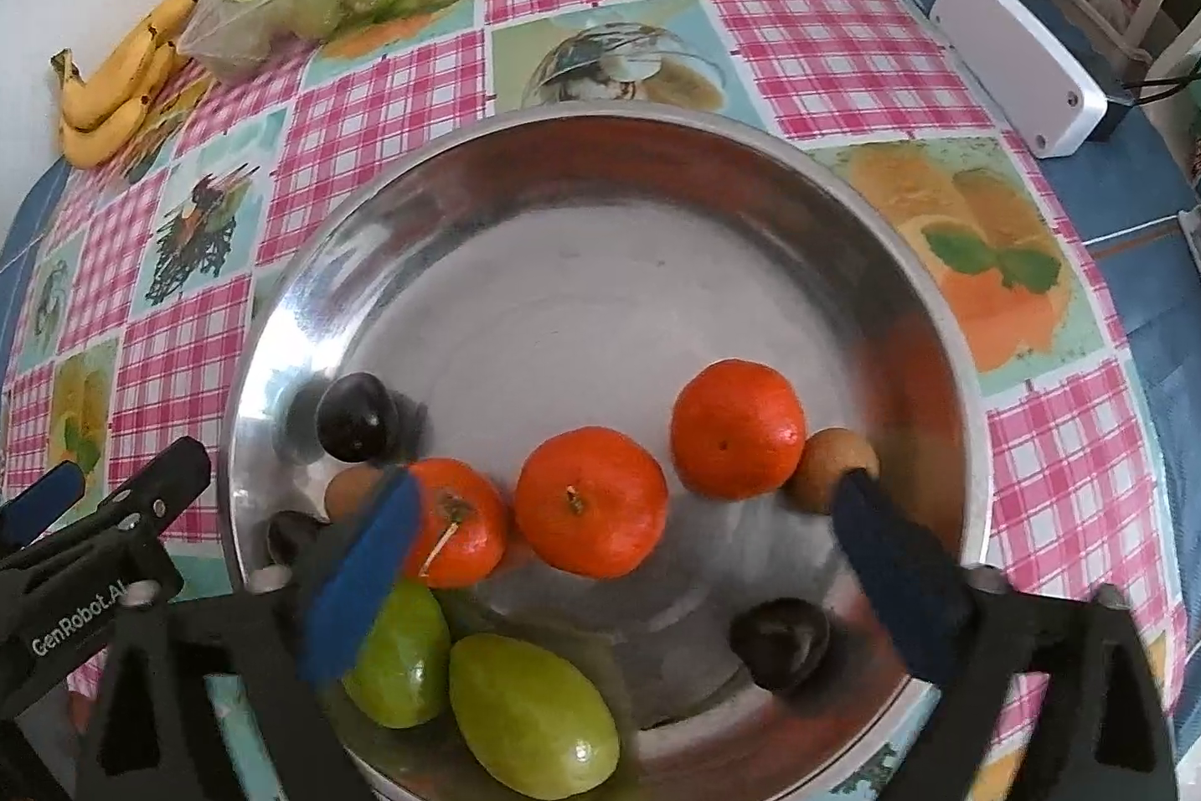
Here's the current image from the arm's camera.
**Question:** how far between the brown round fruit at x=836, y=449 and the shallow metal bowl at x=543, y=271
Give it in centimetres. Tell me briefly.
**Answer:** I get 11.2cm.

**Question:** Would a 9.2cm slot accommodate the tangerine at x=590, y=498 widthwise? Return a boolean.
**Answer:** true

